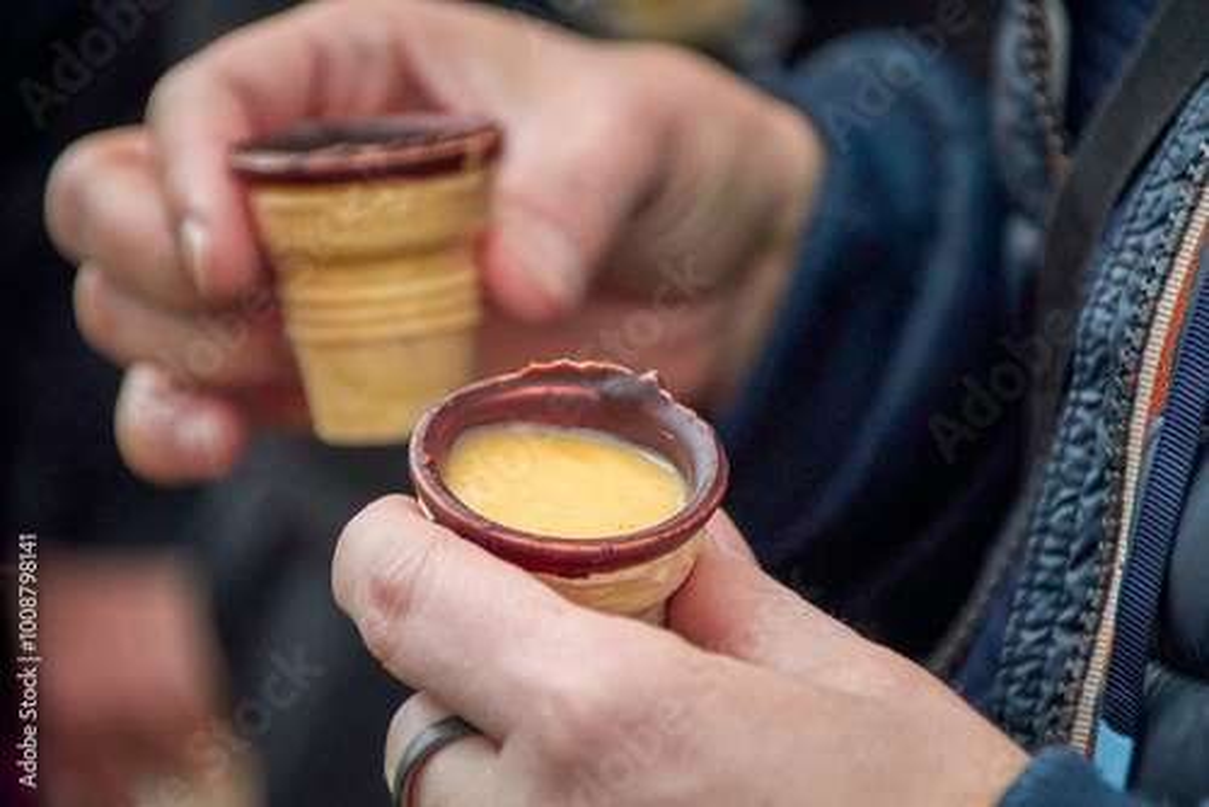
- The chocolate-dipped rim at x=574, y=409: how long?
A: 50 millimetres B: 94 millimetres C: 27 millimetres
- A
- What depth would a depth sensor at the camera report for the chocolate-dipped rim at x=574, y=409?
A: 470 millimetres B: 264 millimetres
- B
